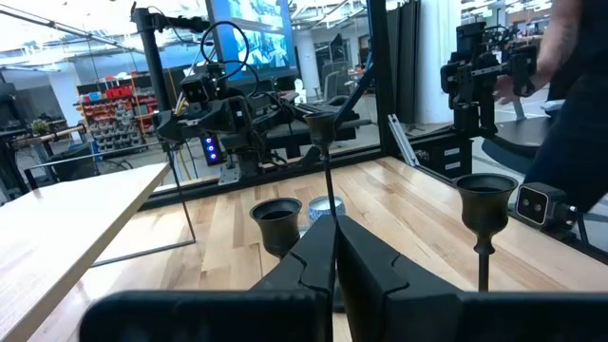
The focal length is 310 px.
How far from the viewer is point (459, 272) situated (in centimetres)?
36.3

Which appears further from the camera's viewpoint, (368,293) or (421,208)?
(421,208)

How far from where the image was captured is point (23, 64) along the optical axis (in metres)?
3.223

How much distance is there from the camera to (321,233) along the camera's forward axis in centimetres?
8.8

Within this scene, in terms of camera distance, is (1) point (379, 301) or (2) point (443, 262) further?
(2) point (443, 262)

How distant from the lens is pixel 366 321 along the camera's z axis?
0.072m

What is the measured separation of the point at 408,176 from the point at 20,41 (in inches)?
168.67

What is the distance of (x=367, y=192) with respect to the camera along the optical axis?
1.955ft

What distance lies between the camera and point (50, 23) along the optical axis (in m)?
3.162

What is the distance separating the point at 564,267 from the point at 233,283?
39.7 centimetres

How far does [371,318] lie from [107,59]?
418.5 cm

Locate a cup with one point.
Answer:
[276, 214]

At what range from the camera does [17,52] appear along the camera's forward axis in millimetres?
3188

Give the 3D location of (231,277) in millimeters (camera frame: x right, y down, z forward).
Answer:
(-106, 146, 432)

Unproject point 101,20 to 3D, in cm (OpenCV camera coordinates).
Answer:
(-220.9, -165.1, 326.9)

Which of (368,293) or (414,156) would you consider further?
(414,156)

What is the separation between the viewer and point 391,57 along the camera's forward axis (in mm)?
781

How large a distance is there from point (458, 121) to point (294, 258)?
2.914 feet
